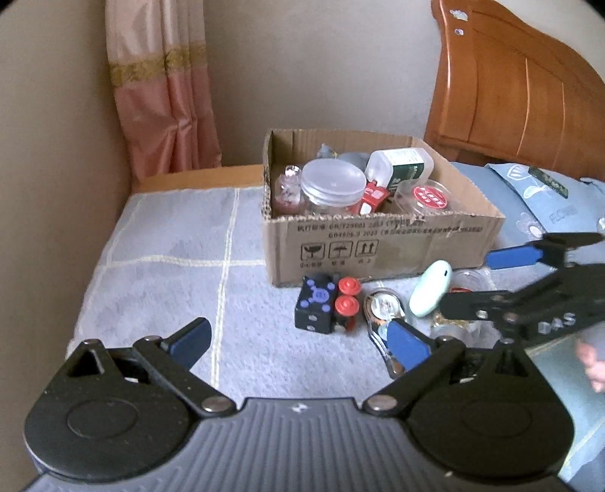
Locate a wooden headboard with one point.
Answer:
[522, 87]

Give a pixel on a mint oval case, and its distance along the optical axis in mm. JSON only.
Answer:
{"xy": [431, 288], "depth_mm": 217}

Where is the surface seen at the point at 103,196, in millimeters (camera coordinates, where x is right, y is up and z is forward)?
(-453, 134, 525)

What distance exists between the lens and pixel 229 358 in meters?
0.209

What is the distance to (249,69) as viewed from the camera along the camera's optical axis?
740 mm

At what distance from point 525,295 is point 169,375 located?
16.6cm

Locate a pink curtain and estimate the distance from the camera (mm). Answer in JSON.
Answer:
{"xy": [163, 87], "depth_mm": 477}

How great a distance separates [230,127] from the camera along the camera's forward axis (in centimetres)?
87.3

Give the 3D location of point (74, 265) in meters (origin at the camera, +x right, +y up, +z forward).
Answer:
(-0.450, -0.022, 0.431)

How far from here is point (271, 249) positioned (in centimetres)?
23.1

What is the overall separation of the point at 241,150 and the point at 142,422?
3.251 feet

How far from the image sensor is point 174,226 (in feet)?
1.039

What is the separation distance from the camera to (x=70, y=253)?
417mm

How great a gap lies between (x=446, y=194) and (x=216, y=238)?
27.8 centimetres

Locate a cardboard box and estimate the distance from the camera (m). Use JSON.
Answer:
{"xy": [378, 246], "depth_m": 0.244}

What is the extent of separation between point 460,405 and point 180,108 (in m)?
0.680

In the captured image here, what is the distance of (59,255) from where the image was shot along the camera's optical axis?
15.15 inches

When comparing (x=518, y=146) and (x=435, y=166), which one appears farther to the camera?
(x=518, y=146)

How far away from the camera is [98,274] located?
25.8 cm

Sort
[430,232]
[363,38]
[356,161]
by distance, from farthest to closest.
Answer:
[363,38] → [356,161] → [430,232]

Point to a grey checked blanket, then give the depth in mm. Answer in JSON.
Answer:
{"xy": [170, 265], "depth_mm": 271}

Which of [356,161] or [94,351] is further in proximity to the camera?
[356,161]

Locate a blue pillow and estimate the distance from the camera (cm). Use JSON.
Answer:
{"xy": [537, 197], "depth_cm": 57.9}
